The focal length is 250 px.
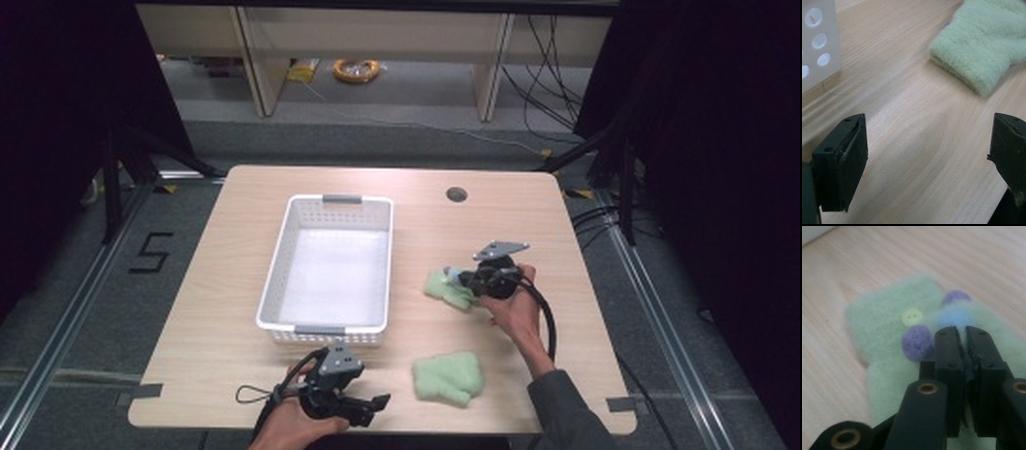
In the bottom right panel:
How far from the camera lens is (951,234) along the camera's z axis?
18.5 cm

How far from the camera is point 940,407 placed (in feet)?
0.21

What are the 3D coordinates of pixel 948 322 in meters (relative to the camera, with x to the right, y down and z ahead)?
(0.018, -0.008, 0.127)

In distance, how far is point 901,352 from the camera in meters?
0.13

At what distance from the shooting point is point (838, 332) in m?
0.15

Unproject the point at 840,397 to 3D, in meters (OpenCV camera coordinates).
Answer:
(-0.038, 0.031, 0.136)

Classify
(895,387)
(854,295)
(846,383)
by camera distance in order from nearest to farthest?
(895,387) < (846,383) < (854,295)

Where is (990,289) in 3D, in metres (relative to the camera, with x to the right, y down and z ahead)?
(0.050, -0.032, 0.160)

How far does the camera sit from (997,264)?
169mm

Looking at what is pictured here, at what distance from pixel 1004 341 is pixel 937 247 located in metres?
0.09

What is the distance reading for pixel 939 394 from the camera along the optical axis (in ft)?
0.23

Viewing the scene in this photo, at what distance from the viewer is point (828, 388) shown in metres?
0.14

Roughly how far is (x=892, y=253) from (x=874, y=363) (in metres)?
0.09

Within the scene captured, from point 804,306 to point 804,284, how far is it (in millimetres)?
18

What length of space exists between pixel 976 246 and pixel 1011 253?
25mm

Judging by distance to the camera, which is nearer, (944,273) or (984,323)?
(984,323)

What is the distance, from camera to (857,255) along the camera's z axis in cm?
18.1

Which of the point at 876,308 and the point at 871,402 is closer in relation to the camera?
the point at 871,402

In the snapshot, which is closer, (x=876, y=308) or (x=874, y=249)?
(x=876, y=308)

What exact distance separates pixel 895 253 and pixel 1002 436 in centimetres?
14.5

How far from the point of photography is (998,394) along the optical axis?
73 mm

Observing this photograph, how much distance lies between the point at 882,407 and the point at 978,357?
1.93 inches

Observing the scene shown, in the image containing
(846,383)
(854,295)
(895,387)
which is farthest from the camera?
(854,295)
